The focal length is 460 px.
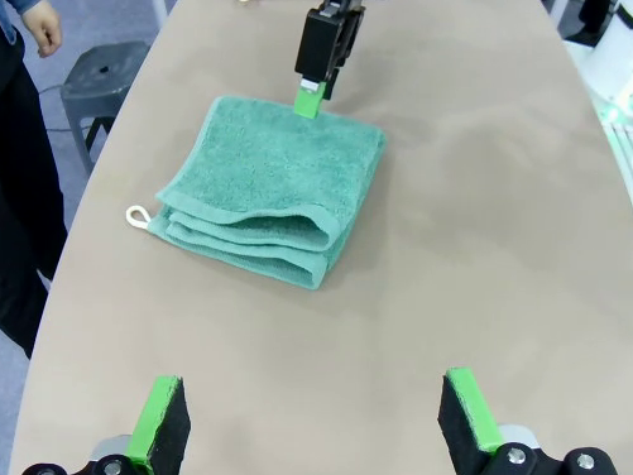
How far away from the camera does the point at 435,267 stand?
39.5 centimetres

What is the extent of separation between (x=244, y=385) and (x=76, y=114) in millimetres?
1258

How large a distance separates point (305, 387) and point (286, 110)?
28.5 centimetres

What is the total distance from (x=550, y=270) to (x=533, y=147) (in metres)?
0.159

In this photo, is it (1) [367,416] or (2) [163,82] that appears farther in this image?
(2) [163,82]

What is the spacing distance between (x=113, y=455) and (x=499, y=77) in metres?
0.588

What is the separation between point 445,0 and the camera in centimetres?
63.3

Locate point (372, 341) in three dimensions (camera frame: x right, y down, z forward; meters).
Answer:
(0.045, 0.083, 0.359)

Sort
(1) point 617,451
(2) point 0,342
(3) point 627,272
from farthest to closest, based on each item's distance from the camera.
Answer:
(2) point 0,342 → (3) point 627,272 → (1) point 617,451

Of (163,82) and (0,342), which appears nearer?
(163,82)

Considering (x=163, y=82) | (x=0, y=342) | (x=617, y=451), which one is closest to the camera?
(x=617, y=451)

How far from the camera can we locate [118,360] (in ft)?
1.136

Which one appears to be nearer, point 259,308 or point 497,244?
point 259,308

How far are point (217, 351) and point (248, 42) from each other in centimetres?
40.5

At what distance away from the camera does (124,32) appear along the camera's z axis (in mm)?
2088

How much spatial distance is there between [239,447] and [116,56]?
53.47 inches

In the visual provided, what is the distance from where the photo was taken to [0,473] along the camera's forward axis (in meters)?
1.016

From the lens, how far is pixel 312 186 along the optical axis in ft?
1.398

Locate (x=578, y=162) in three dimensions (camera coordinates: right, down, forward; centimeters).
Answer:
(30.2, -9.0, 46.7)

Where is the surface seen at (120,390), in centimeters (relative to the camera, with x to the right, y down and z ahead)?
(-15.8, 12.3, 33.3)

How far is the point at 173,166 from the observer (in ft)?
1.481

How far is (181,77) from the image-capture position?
1.722ft

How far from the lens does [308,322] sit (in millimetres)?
367
